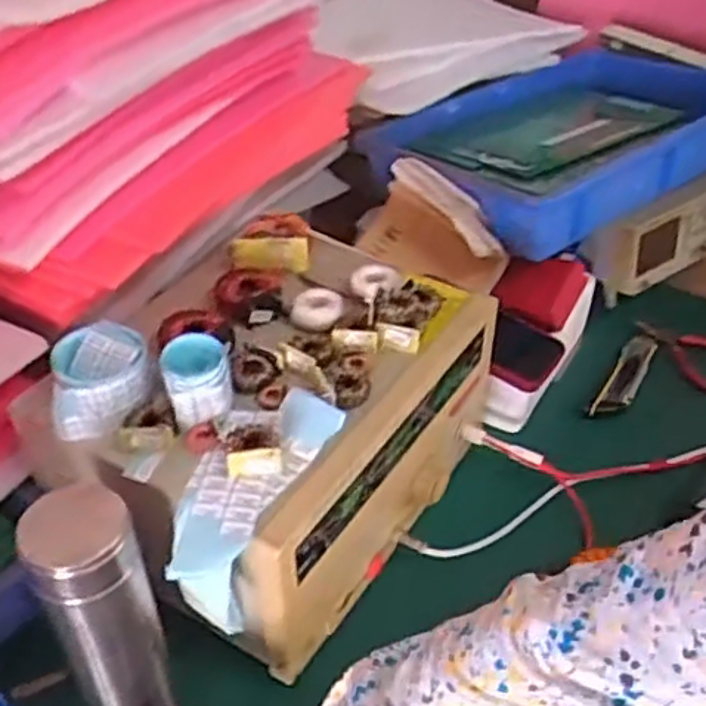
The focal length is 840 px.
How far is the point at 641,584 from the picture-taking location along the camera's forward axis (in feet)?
1.078

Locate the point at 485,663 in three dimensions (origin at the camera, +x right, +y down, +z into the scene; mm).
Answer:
(58, 137, 362)

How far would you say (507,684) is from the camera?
0.354 metres

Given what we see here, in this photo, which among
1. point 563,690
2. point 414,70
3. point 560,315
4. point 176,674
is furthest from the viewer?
point 414,70

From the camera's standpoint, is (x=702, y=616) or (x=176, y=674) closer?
(x=702, y=616)

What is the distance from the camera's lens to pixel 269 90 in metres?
0.805

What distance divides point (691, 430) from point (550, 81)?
0.486m

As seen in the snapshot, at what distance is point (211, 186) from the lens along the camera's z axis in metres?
0.826

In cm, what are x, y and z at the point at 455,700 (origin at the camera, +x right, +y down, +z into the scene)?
(4.6, 15.6, 37.0)

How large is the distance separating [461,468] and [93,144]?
39.3 centimetres

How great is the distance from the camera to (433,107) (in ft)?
3.187

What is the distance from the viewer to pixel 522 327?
2.631ft

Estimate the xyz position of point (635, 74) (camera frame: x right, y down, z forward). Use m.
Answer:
(0.333, -0.328, 0.986)

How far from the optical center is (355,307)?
2.209 feet

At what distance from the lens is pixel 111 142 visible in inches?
25.99

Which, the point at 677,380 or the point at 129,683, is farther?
the point at 677,380

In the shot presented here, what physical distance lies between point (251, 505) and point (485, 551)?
23.8 centimetres

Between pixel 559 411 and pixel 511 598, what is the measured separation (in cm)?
45.6

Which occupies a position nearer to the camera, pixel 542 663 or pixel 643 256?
pixel 542 663

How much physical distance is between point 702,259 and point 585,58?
0.304 m

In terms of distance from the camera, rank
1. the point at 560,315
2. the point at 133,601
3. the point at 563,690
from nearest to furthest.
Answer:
the point at 563,690, the point at 133,601, the point at 560,315

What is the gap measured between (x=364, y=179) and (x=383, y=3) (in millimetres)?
232

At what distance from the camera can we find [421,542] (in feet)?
2.220
